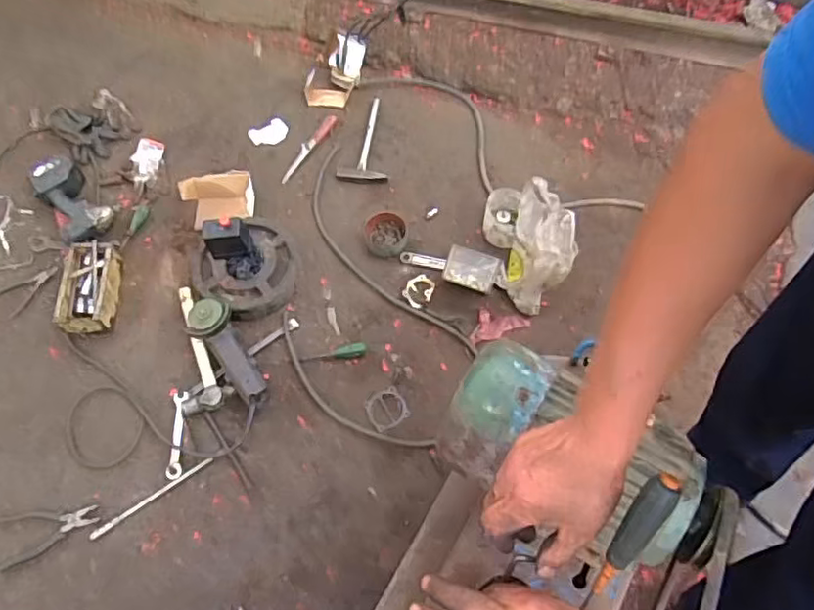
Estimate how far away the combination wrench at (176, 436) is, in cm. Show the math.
Edges: (180, 393), (173, 481)
True size parallel to the image plane ≈ 18.5 cm
Size in the image = sqrt((180 - 173)^2 + (481 - 393)^2) = 88 px
Focal length ≈ 620 px
Distance = focal length * true size / size in the image = 620 * 18.5 / 88 = 130.3 cm
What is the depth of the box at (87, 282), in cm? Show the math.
Edges: (98, 242), (80, 334)
True size parallel to the image plane ≈ 22.2 cm
Size in the image = sqrt((98 - 80)^2 + (334 - 242)^2) = 94 px
Distance = focal length * true size / size in the image = 620 * 22.2 / 94 = 146.4 cm
